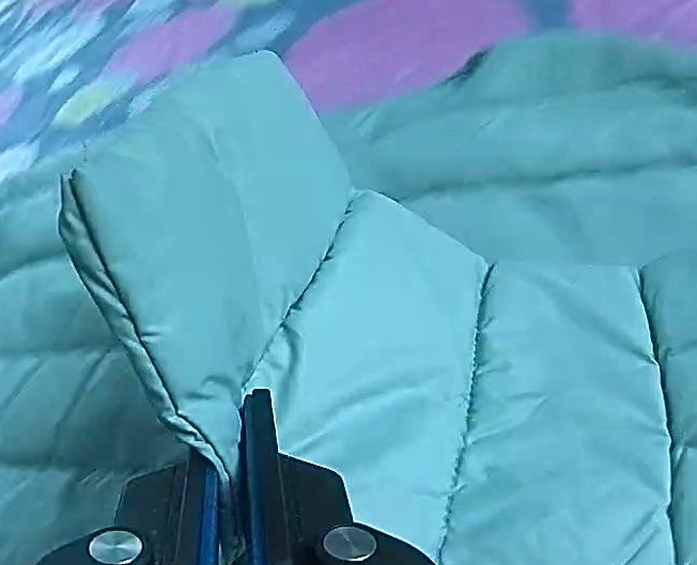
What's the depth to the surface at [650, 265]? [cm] 20 cm.
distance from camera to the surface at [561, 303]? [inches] 8 in.
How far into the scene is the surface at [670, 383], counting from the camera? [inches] 7 in.
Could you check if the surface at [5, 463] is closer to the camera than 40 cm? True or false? True.
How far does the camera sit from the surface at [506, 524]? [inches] 6 in.
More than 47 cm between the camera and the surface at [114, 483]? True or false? False.
